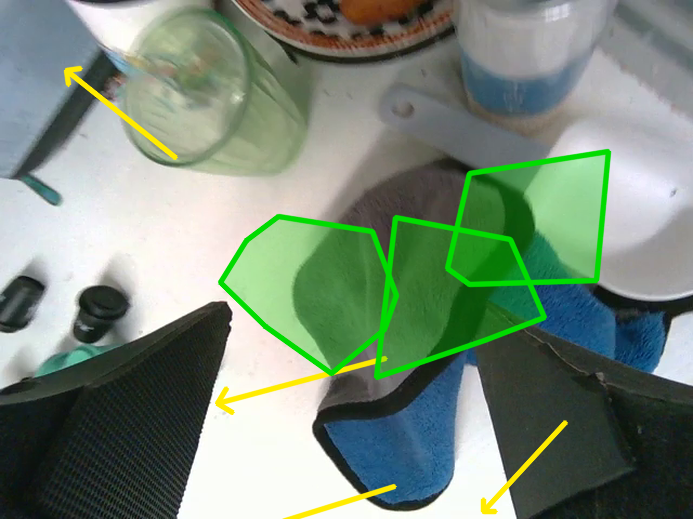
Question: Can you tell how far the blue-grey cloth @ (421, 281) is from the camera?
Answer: approx. 0.18 meters

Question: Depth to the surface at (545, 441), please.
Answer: approx. 0.09 meters

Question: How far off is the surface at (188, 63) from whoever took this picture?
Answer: approx. 0.26 meters

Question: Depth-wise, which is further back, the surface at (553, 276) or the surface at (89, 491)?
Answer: the surface at (553, 276)

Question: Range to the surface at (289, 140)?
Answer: approx. 0.27 meters

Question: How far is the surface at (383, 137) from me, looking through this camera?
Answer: approx. 0.28 meters

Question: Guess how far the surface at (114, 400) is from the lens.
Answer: approx. 0.08 meters

